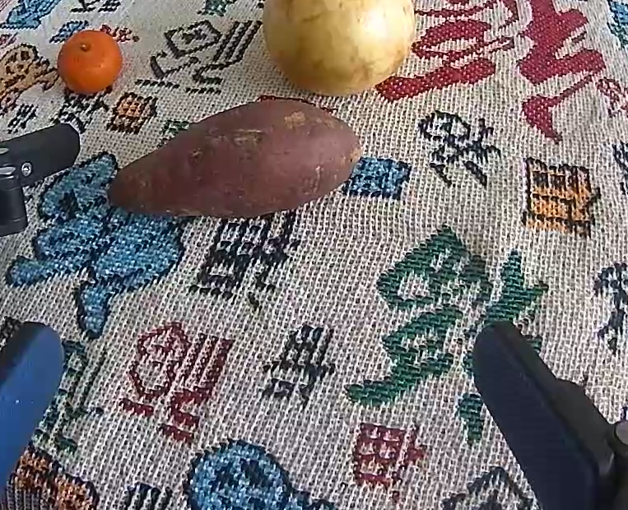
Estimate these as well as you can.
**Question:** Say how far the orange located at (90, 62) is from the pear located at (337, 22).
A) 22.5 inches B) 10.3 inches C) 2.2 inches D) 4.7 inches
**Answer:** D

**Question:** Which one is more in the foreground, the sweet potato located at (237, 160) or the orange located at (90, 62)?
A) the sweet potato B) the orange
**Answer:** A

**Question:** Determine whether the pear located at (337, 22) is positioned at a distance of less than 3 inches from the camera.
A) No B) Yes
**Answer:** A

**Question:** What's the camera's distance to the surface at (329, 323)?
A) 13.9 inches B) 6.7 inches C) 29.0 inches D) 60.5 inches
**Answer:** B

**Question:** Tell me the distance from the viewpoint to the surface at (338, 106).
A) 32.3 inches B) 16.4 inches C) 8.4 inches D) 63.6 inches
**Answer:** C

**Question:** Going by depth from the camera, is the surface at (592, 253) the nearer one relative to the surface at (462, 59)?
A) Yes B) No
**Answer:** A

